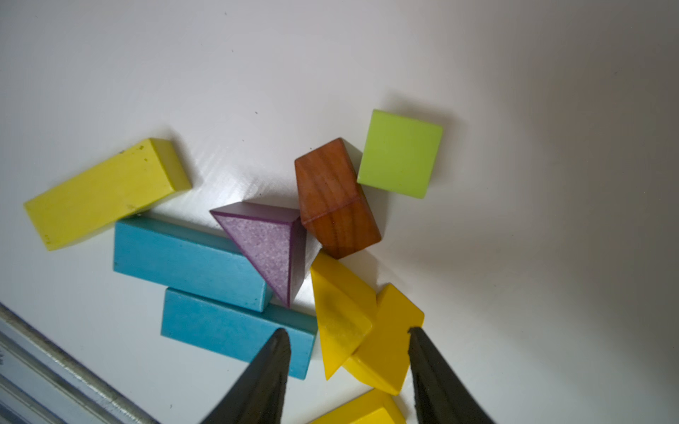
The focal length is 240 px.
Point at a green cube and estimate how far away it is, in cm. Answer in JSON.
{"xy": [401, 143], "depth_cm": 10.4}
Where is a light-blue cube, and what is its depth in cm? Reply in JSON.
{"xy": [182, 258], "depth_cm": 13.4}
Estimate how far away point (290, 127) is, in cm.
12.9
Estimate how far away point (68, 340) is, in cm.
15.6
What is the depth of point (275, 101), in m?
0.127
